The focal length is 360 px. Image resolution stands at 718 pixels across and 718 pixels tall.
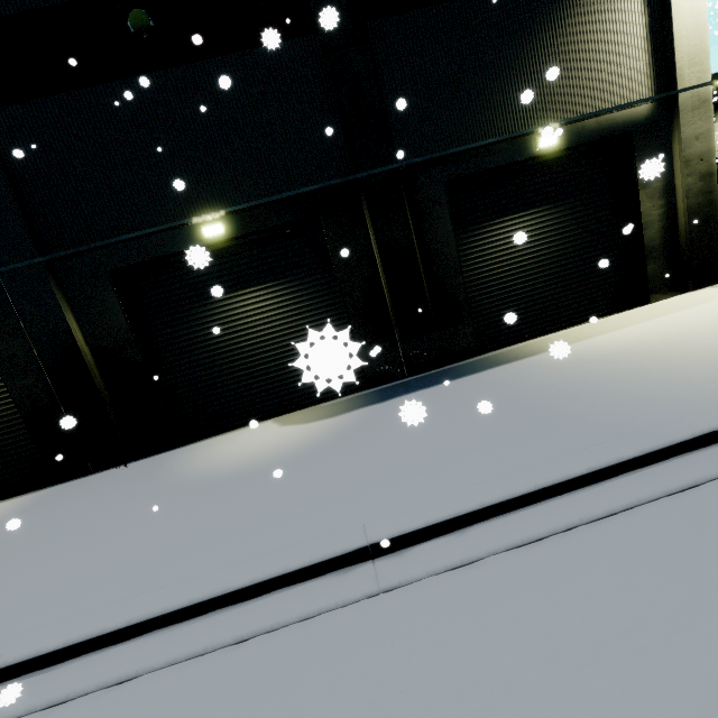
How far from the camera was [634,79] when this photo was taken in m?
8.65

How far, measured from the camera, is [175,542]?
4.83 meters

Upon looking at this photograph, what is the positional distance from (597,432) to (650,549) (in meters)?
1.71

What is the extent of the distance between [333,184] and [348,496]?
6.65 metres

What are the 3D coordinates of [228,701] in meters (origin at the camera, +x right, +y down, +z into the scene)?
(-1.06, 2.77, 2.90)

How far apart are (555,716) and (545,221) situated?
389 inches

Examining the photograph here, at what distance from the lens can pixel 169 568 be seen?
4.34 metres

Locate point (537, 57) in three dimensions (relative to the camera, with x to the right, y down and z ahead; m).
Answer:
(4.14, -6.97, 8.30)

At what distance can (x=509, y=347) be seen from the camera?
928cm

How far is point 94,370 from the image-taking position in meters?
8.27

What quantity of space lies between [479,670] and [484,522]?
1472 mm

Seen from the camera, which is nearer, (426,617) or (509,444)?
(426,617)

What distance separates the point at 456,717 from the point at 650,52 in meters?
13.1

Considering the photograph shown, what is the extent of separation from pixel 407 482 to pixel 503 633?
200 centimetres

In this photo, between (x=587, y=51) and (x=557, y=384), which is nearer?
(x=557, y=384)

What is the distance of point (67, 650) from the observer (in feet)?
11.9

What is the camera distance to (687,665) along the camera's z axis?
7.65 ft

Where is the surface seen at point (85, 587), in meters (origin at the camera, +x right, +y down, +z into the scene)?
(-3.37, 2.82, 4.43)

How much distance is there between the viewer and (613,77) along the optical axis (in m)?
8.59

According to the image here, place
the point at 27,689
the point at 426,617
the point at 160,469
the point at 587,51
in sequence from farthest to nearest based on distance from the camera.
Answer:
the point at 587,51
the point at 160,469
the point at 27,689
the point at 426,617

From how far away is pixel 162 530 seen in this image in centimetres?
523

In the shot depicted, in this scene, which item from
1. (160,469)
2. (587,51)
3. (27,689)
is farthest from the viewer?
(587,51)

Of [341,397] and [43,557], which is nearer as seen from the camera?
[43,557]
